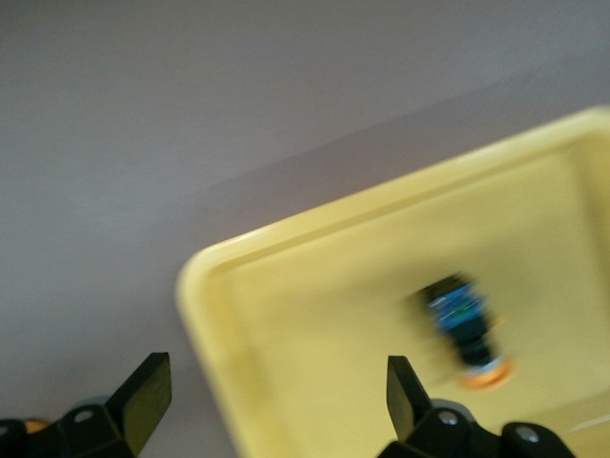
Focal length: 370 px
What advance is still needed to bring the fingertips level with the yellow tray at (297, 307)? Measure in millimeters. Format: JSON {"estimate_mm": 121}
